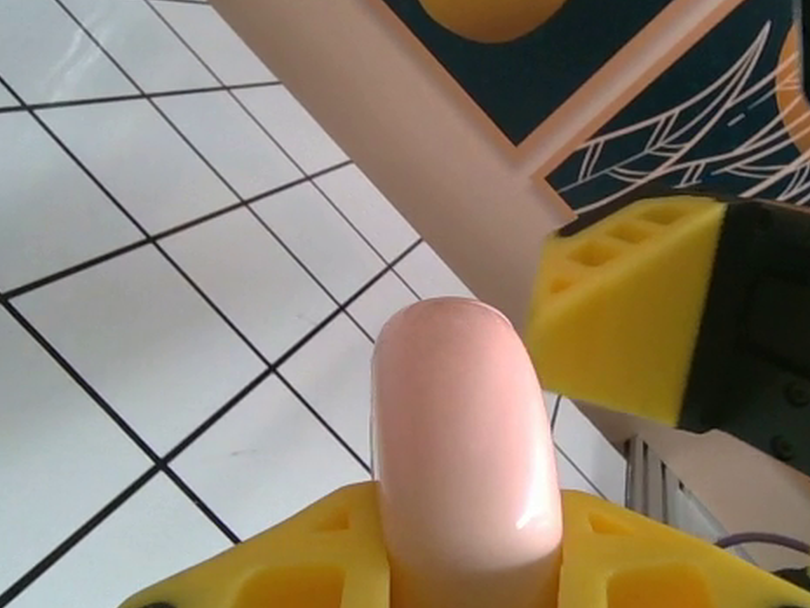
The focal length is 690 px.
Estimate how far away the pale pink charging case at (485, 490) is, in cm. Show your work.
Real size ≈ 1.9 cm
Edges: (380, 502), (558, 482)
Size in pixels = √((558 − 380)² + (502 − 482)²) = 179 px
Depth = focal length × real size ÷ size in pixels = 690 × 1.9 ÷ 179 = 7.3 cm
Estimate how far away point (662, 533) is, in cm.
7.7
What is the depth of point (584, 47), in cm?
65.2
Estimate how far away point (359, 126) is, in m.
0.725
